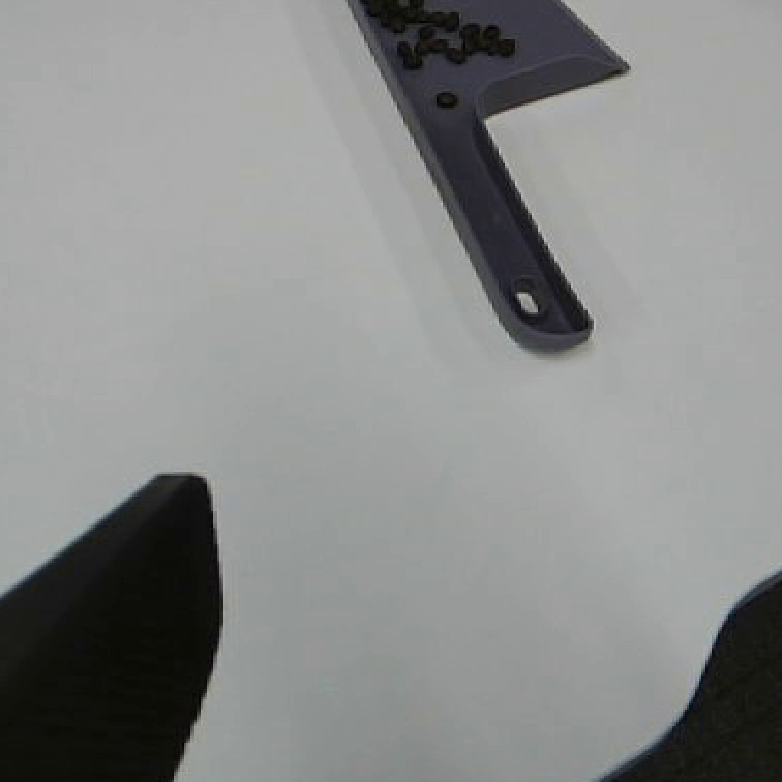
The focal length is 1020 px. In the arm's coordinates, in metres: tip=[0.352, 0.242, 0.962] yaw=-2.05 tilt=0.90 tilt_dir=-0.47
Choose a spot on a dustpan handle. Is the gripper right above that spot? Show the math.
Dustpan handle: pixel (518, 251)
Going straight down, the gripper lands at: (488, 748)
Offset right in the picture ≈ 0.011 m
Offset up in the picture ≈ 0.179 m
Picture right, in the arm's axes = (cos(yaw), sin(yaw)) = (cos(-2.05), sin(-2.05)) = (-0.461, -0.887)
Picture up, in the arm's axes = (-sin(yaw), cos(yaw)) = (0.887, -0.461)
Move = offset right × picture right + offset up × picture up = 0.011 × (-0.461, -0.887) + 0.179 × (0.887, -0.461) = (0.154, -0.092) m
Goal = tip + move = (0.352, 0.242) + (0.154, -0.092) = (0.506, 0.150) m
Distance to move = √(0.154² + (-0.092)²) = 0.179 m
Lined up (within 0.02 m)? 0.179 ≥ 0.02, so no
